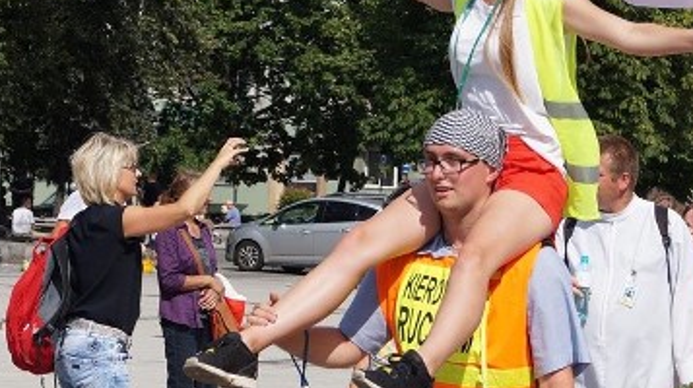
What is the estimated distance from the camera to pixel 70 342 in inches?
413

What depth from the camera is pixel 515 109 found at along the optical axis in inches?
275

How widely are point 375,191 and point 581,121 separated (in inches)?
1842

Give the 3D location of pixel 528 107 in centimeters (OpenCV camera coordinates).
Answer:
(56, -26, 699)

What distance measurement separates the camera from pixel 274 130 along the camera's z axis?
63.9 metres

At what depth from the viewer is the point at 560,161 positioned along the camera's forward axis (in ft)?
22.8

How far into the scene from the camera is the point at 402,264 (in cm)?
640

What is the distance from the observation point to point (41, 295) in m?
10.7

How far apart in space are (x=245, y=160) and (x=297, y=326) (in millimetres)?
55440

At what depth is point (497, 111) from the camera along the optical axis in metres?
7.02

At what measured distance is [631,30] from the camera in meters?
6.75

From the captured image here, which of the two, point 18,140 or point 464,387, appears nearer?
point 464,387

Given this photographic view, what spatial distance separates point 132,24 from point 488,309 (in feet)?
146

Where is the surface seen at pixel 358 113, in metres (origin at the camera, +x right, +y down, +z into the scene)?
(0.32, -2.19, 62.21)

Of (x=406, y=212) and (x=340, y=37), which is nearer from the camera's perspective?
(x=406, y=212)

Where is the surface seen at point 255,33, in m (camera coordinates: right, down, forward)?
(-2.49, -4.37, 62.45)

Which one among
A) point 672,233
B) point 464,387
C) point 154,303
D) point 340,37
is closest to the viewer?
point 464,387

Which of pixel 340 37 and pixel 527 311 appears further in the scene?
pixel 340 37

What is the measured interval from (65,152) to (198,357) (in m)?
49.6

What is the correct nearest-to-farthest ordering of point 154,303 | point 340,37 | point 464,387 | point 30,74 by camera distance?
point 464,387
point 154,303
point 30,74
point 340,37

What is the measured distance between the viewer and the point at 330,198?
158ft

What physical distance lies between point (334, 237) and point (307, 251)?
1.19 meters

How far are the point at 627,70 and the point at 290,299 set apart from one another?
36.8 metres
